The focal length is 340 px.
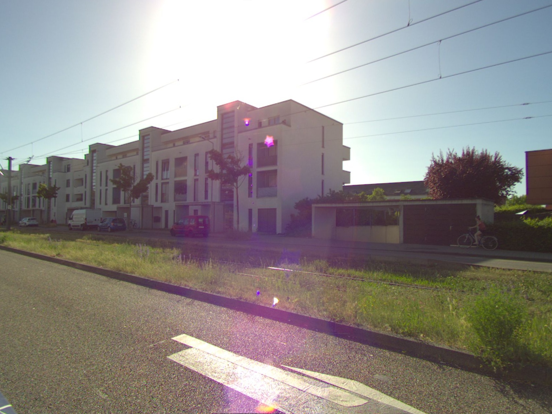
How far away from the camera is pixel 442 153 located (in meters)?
28.2

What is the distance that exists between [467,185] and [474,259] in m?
13.8

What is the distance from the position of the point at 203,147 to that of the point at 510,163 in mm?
27698

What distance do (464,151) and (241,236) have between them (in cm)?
1814

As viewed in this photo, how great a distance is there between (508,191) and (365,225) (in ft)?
35.4

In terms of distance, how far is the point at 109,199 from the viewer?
50473mm

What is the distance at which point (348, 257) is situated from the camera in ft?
43.6

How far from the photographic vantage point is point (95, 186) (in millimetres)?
53279

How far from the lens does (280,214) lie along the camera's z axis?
102 feet

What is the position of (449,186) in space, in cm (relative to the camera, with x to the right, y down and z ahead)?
(1232, -144, 2561)

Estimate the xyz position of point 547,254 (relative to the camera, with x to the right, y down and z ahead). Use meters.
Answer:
(11.59, 1.98, 15.73)

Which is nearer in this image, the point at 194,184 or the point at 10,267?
the point at 10,267

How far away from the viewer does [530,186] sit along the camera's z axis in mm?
21883

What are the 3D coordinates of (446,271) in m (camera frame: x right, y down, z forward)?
(4.67, 1.72, 9.88)

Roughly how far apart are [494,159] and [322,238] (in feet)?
42.8

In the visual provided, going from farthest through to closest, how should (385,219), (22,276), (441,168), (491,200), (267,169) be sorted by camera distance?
1. (385,219)
2. (267,169)
3. (441,168)
4. (491,200)
5. (22,276)

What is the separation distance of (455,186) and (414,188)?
5016 cm

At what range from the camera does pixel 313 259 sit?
1235 centimetres

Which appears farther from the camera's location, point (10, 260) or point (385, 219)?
point (385, 219)

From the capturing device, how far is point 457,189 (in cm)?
2536

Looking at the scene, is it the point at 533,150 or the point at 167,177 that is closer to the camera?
the point at 533,150

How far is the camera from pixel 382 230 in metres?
34.5

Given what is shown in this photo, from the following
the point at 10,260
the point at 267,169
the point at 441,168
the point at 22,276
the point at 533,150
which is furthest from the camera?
the point at 267,169
